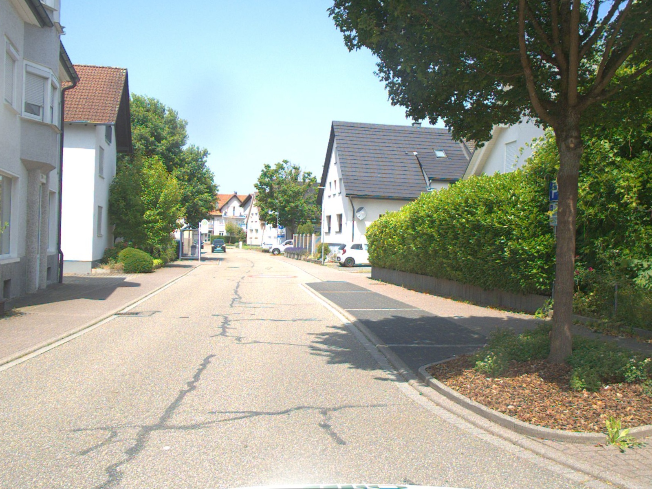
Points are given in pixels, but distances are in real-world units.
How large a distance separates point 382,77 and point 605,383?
4647 millimetres

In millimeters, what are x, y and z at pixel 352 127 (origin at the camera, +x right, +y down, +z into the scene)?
(1945, -8134, 47931)

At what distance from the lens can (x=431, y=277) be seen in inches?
862

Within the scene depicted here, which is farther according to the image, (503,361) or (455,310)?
(455,310)

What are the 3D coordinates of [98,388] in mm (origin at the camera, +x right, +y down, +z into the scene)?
(-2437, 1468, 7026)

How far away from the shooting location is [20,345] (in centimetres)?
975

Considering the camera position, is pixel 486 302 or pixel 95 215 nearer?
pixel 486 302

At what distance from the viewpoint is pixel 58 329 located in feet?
37.8

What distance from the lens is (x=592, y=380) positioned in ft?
21.1

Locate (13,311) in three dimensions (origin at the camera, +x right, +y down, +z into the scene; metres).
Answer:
(-6.50, 1.33, 13.62)

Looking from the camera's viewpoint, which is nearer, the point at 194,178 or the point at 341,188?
the point at 341,188

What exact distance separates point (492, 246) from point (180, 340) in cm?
825

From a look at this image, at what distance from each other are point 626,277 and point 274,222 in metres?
67.7

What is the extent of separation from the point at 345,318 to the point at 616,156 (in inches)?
245

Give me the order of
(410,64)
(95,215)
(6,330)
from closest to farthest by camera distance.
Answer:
1. (410,64)
2. (6,330)
3. (95,215)

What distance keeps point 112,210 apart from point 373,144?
19685 millimetres

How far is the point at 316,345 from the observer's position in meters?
10.2

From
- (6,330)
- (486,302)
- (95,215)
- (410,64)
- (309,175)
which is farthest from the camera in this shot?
(309,175)

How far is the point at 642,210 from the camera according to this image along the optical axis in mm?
12586

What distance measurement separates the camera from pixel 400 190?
146 ft

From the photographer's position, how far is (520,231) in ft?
47.6

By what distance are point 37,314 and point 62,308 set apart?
132cm

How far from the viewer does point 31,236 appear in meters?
16.8
